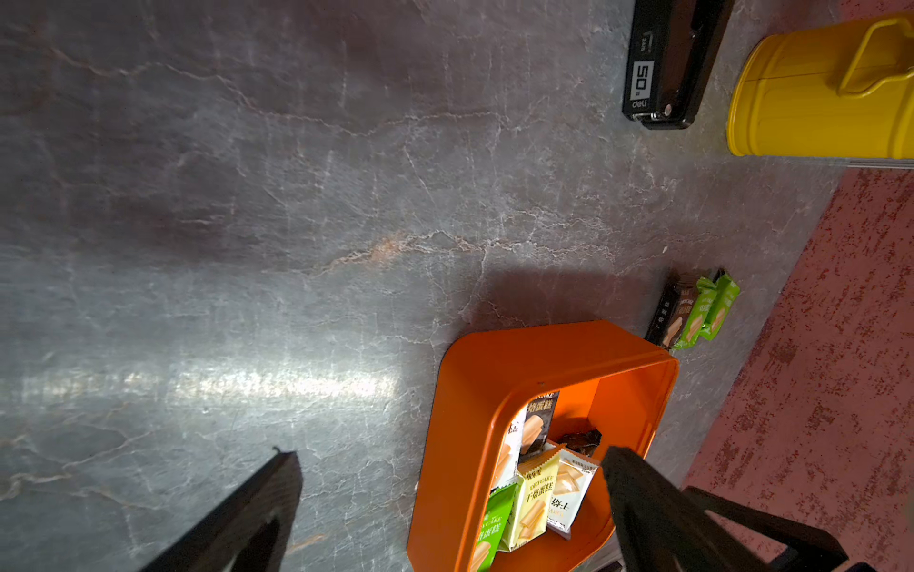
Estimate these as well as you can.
**Would a small leftward step of the gripper, as seen by the wrist camera, shrink its side-to-side gap to the black stapler?**
No

**Compared with panning right, does panning the camera left carry more or less chance of the black stapler blocking the middle of the view?**
Less

